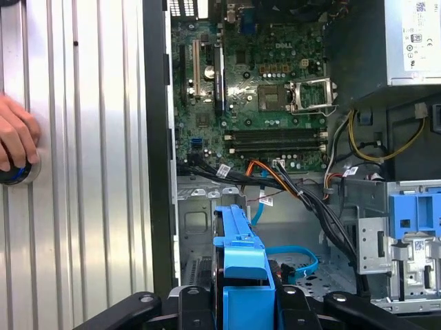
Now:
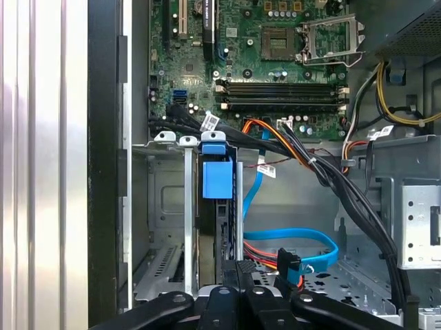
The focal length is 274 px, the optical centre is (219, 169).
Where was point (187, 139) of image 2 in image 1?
[213, 194]
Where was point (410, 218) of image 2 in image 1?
[364, 240]
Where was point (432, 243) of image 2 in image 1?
[379, 256]
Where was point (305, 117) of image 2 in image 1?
[294, 156]
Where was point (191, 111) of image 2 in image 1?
[206, 155]
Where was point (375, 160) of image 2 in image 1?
[347, 190]
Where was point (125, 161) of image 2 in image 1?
[174, 211]
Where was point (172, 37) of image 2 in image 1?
[189, 97]
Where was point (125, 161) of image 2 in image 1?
[173, 212]
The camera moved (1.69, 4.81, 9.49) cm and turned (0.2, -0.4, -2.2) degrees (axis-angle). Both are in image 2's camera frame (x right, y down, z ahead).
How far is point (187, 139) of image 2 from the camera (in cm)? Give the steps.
Same point in image 1: (213, 194)
Lens distortion: small
With the camera's turn undone = (213, 194) rotated by (-0.2, 0.4, 2.2) degrees = (214, 195)
Shift in y = 195 - 139 = 56 px
Pixels from centre = 195 - 169 = 26 px
Depth = (focal length * move down - pixels from centre * move ahead) / shift = (274 * 4.81 - 26 * 9.49) / 56 = (1317.94 - 246.74) / 56 = 1071.2 / 56 = 19.1 cm
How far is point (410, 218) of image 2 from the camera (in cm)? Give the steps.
Same point in image 1: (364, 240)
Lens distortion: small
With the camera's turn undone = (364, 240) rotated by (-0.2, 0.4, 2.2) degrees = (364, 247)
Shift in x = 364 - 410 = -46 px
Pixels from centre = 364 - 219 = 145 px
Depth = (focal length * move right - pixels from centre * move ahead) / shift = (274 * 1.69 - 145 * 9.49) / (-46) = (463.06 - 1376.05) / (-46) = -912.99 / (-46) = 19.8 cm
